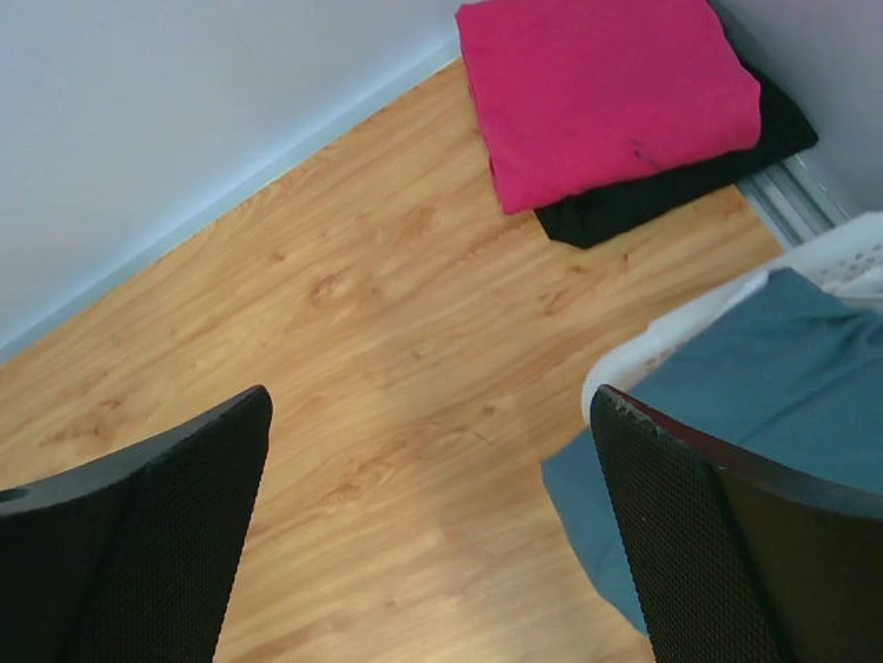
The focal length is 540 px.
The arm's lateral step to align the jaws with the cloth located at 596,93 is 4.9 in right.
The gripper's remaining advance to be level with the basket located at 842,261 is 6.0 in.
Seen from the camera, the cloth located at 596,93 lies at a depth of 15.9 in.
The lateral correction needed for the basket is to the right.
